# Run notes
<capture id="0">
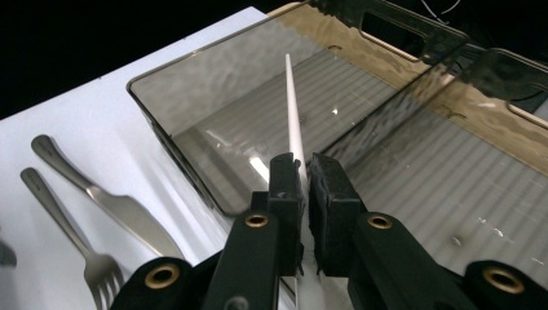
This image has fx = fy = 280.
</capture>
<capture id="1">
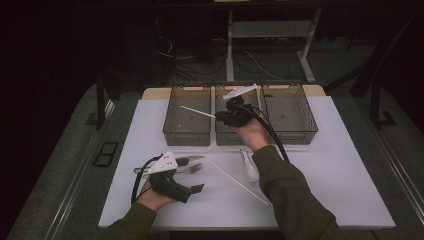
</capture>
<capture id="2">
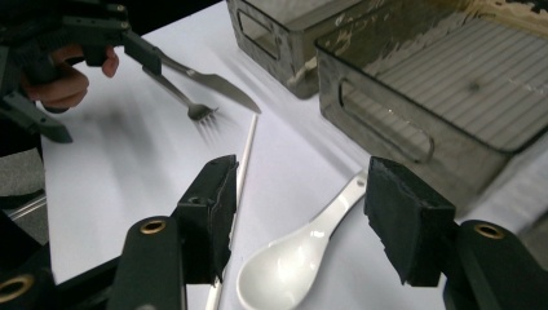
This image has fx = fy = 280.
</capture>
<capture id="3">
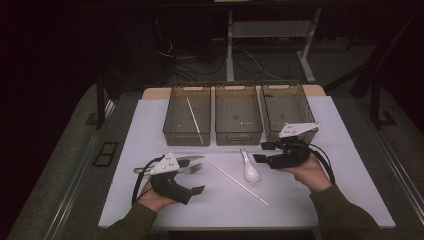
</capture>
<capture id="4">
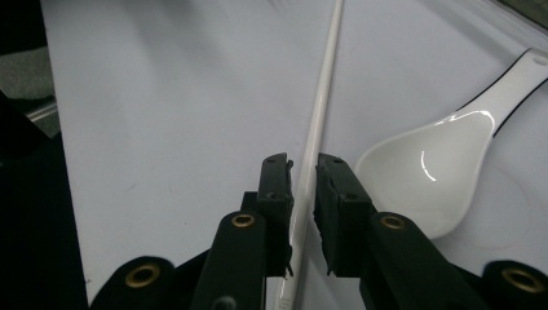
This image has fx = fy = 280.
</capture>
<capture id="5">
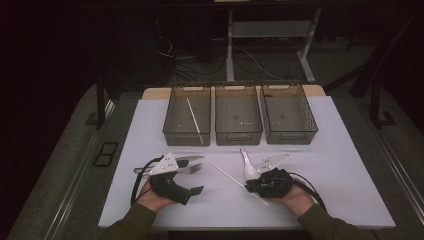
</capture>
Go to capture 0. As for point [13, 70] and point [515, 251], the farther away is point [13, 70].
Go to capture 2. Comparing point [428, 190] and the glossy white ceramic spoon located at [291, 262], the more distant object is the glossy white ceramic spoon located at [291, 262].
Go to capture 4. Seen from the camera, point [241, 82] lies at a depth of 16.8 centimeters.
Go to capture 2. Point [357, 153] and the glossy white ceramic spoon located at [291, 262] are 10.7 centimeters apart.
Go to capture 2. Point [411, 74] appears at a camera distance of 28.9 centimeters.
